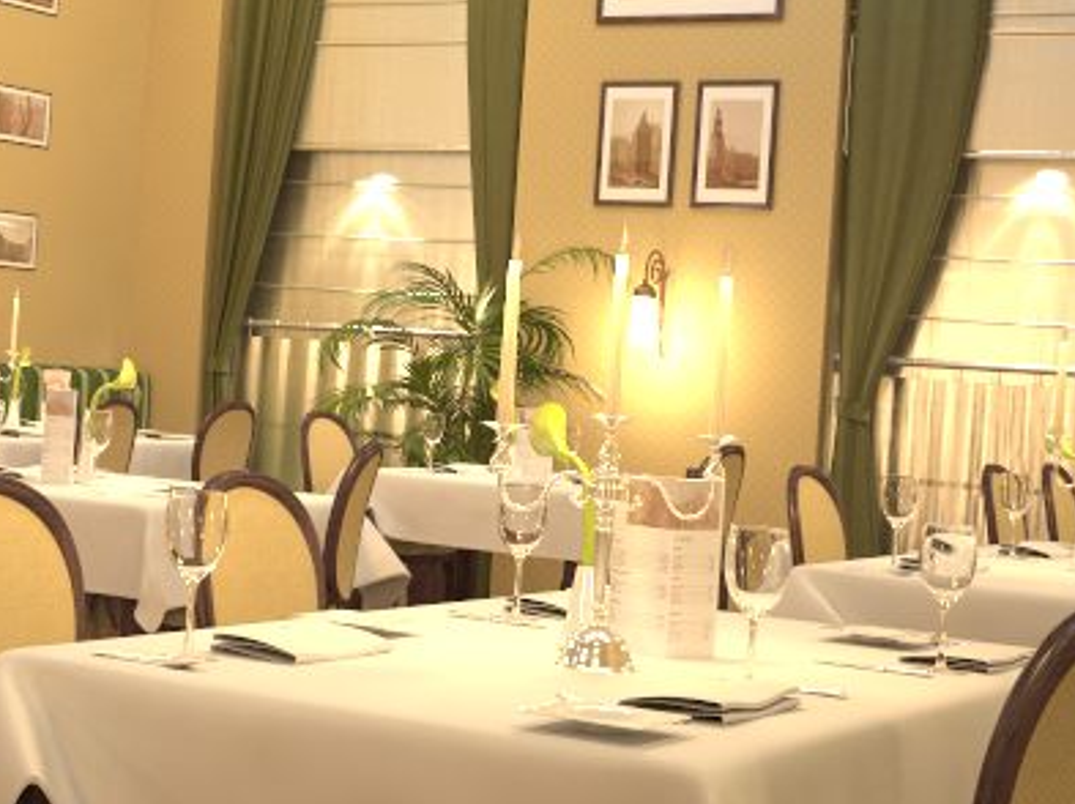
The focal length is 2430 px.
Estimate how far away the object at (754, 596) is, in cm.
331.7
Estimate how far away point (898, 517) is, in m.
5.740
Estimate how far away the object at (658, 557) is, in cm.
370.9
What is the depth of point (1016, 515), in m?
6.551
